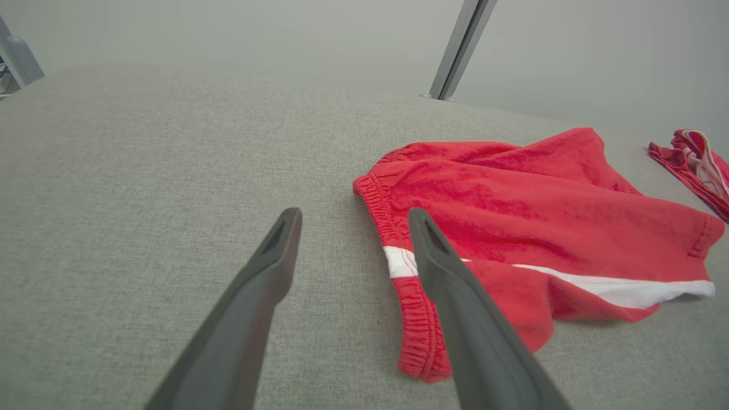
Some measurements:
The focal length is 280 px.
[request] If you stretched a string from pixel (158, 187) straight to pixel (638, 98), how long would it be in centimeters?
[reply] around 106.1 cm
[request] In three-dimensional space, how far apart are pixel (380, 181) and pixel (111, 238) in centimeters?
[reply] around 18.6 cm
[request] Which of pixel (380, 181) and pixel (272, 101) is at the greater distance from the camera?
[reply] pixel (272, 101)
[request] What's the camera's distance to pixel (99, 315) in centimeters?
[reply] around 14.9 cm
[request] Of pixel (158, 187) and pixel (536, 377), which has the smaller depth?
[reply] pixel (536, 377)
